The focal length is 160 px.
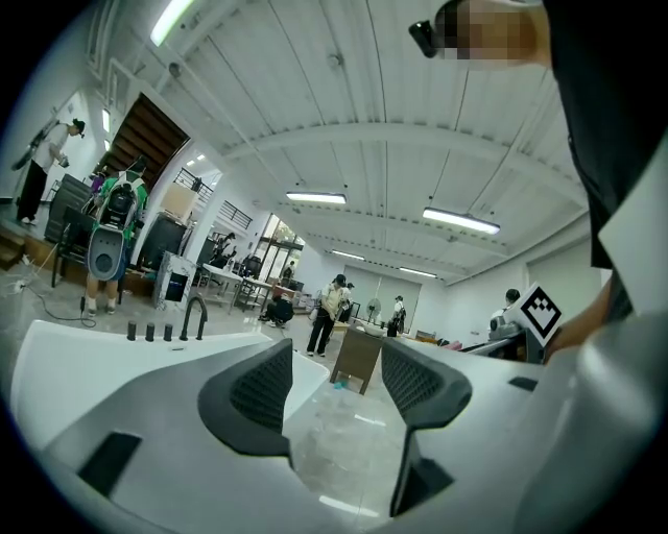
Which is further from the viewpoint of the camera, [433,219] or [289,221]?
[289,221]

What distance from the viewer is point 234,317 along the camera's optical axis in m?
2.791

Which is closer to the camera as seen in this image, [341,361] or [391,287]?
[341,361]

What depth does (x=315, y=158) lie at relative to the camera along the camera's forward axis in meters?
2.132

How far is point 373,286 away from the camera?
4.798 meters

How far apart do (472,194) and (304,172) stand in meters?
2.691

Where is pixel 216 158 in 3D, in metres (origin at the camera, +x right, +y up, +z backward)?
(-2.264, 2.033, -2.183)

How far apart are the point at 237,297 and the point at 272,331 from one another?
146.3 centimetres

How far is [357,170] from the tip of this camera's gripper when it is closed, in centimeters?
253.0

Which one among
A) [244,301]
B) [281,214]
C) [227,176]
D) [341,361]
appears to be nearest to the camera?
[341,361]

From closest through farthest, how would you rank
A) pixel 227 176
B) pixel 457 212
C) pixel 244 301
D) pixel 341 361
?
pixel 341 361 < pixel 457 212 < pixel 227 176 < pixel 244 301

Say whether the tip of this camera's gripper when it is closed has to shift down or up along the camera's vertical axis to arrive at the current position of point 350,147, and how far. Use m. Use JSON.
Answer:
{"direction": "up", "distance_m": 1.608}

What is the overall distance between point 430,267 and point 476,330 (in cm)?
214.1

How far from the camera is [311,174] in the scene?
2536 mm

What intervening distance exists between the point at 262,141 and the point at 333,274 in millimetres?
3775

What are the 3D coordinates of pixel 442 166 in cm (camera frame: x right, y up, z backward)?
(129.0, 121.4, -151.5)

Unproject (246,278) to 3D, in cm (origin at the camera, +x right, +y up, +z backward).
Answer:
(-213.8, -32.9, -343.6)

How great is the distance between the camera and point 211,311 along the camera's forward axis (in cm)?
250.2

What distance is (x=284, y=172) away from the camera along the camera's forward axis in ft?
8.777

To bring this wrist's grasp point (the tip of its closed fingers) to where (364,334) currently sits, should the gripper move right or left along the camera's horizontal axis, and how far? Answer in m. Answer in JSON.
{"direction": "right", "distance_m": 0.344}

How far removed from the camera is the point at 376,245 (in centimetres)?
469.1

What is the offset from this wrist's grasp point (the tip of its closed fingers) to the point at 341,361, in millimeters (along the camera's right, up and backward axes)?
(59, -1159, -1679)

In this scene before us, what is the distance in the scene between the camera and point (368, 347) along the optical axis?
5.837 feet

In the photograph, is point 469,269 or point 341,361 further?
point 469,269

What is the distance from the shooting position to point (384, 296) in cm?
470.9

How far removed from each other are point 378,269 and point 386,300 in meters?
1.012

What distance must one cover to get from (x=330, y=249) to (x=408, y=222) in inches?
98.79
